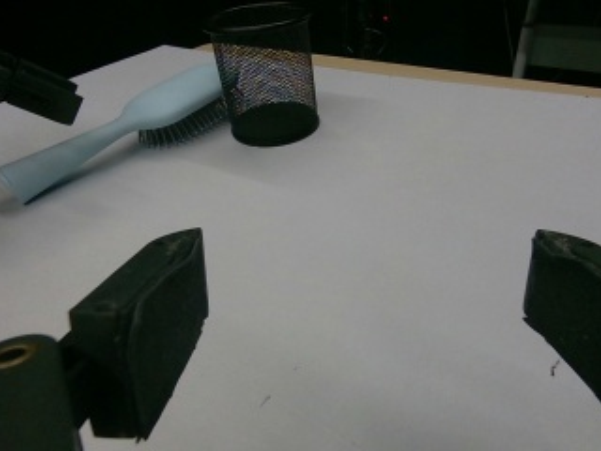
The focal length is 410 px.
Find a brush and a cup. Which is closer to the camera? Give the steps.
Brush: at (171, 113), depth ≈ 35.1 cm
Cup: at (256, 32), depth ≈ 29.5 cm
Depths: 29.5 < 35.1
Closer to the camera: cup
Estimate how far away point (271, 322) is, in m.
0.21
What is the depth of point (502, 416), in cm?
16.4
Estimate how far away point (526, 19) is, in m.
1.44
